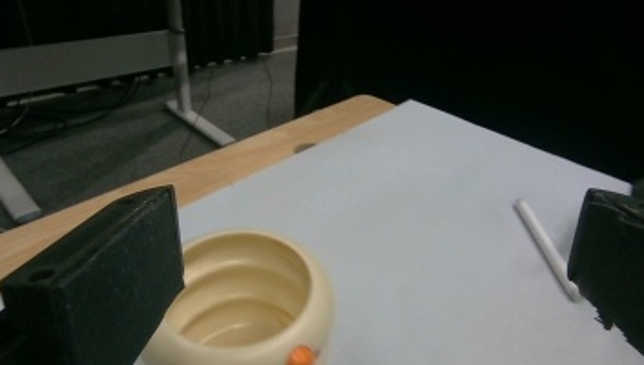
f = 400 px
Q: distance between pixel (148, 166) and pixel (163, 84)?
[A] 0.8 m
[B] 2.8 m
[C] 1.8 m
[D] 1.2 m
Answer: [A] 0.8 m
Q: distance between pixel (259, 303) and pixel (39, 192)?
[A] 1.3 m
[B] 2.6 m
[C] 5.0 m
[D] 9.6 m
Answer: [A] 1.3 m
Q: distance between pixel (55, 156) and pixel (500, 190)?
[A] 0.9 m
[B] 1.5 m
Answer: [B] 1.5 m
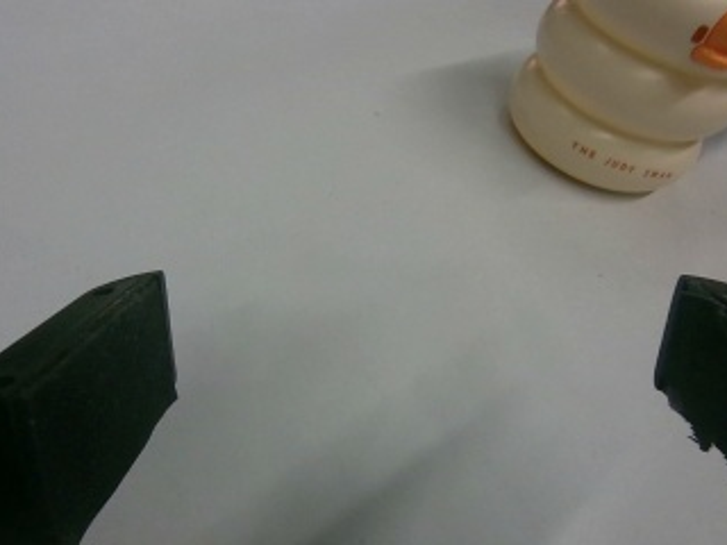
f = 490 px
Q: distance between pixel (346, 39) and pixel (500, 48) (m)? Roughly is fine.
Answer: 0.1 m
Q: distance between pixel (653, 294) and pixel (389, 32)?
[A] 0.2 m
[B] 0.1 m
[C] 0.3 m
Answer: [A] 0.2 m
